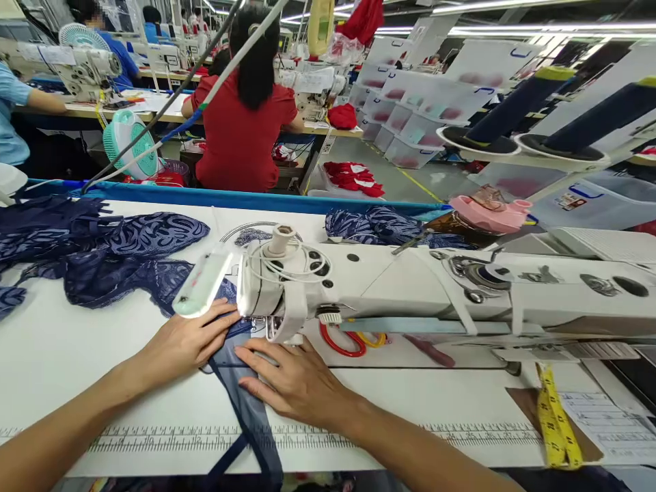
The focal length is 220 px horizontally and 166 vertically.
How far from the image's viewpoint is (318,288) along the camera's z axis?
0.571ft

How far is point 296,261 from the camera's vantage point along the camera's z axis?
17.8 cm

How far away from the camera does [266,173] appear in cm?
93.2

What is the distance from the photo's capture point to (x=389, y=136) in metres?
3.242

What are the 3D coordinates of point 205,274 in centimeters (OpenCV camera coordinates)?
(-9.5, 3.1, 15.3)

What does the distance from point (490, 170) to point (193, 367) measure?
3.012 metres

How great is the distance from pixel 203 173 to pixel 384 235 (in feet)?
2.772

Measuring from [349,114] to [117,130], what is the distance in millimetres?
1060

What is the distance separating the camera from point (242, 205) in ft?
1.903

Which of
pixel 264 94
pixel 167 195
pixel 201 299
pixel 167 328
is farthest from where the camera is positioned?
pixel 264 94

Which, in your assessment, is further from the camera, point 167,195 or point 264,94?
point 264,94

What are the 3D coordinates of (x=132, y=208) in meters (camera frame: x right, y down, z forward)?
(-0.430, -0.115, 0.375)

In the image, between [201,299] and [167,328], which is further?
[167,328]

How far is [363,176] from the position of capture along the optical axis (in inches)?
65.47

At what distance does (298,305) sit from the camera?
0.128 meters

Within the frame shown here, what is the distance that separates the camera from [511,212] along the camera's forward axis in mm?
523

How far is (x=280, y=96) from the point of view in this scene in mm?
762

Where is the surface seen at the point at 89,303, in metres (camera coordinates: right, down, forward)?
(-0.328, 0.111, 0.214)

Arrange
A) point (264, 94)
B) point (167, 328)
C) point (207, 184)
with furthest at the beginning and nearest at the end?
point (207, 184) > point (264, 94) > point (167, 328)

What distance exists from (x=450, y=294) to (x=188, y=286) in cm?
21.2

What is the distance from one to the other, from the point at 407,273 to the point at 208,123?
3.133ft

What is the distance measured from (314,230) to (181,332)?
0.401 m
